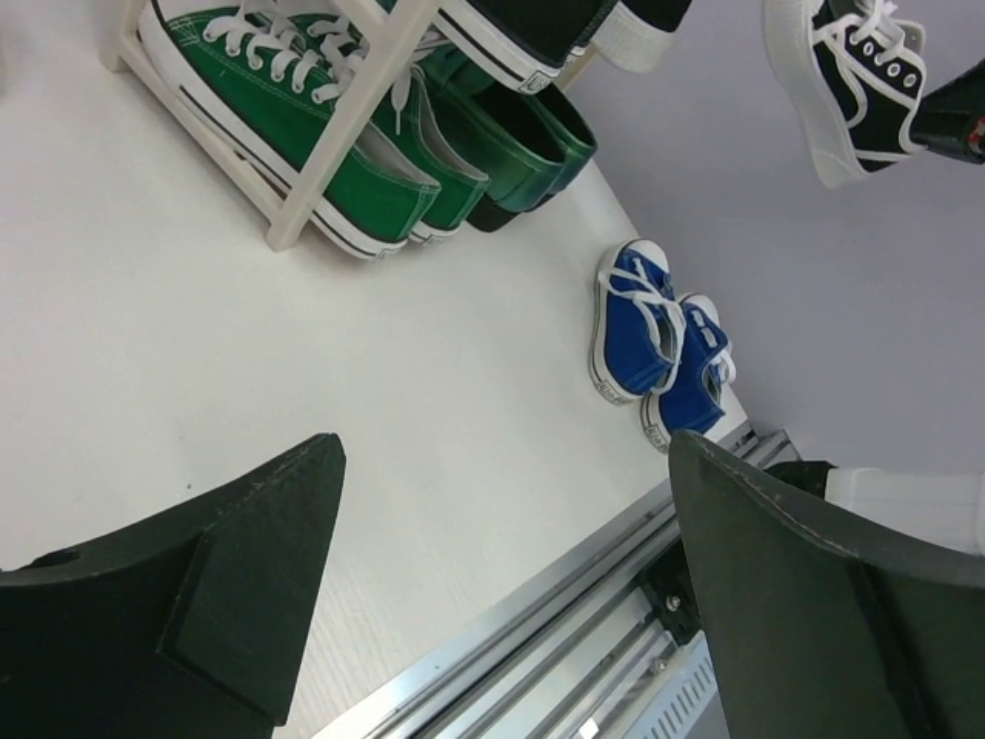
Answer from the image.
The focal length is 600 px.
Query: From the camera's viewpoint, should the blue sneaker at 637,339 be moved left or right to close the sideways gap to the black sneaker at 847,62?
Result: Right.
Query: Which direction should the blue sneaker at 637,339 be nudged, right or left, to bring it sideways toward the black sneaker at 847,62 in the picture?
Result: Right.
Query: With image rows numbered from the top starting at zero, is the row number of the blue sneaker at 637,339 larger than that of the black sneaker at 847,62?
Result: Yes.
